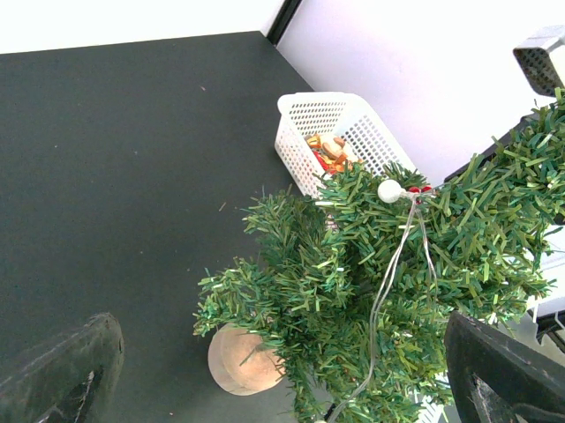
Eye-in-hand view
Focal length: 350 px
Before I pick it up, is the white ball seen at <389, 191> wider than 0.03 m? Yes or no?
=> no
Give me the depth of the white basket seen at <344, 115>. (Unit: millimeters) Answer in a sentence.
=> In this image, the depth of the white basket seen at <344, 115> is roughly 779 mm.
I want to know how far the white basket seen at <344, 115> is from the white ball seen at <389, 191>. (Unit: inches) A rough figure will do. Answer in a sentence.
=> Measured point to point, the white basket seen at <344, 115> and the white ball seen at <389, 191> are 23 in apart.
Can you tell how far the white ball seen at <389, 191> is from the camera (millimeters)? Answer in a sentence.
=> The white ball seen at <389, 191> is at a depth of 227 mm.
